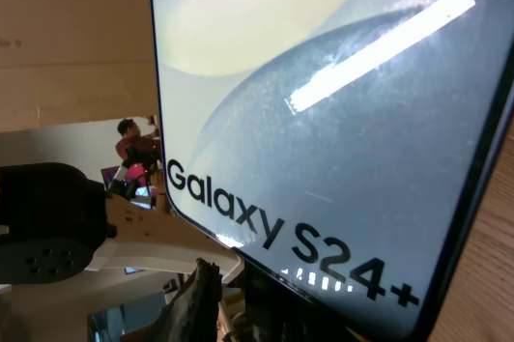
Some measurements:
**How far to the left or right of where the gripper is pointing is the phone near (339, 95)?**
14 mm right or so.

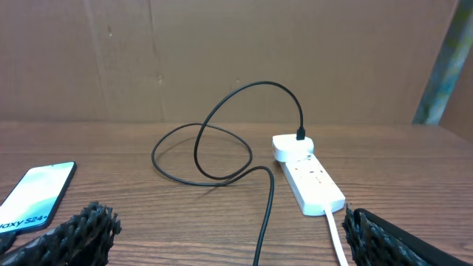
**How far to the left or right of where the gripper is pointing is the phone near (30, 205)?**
294 mm left or so.

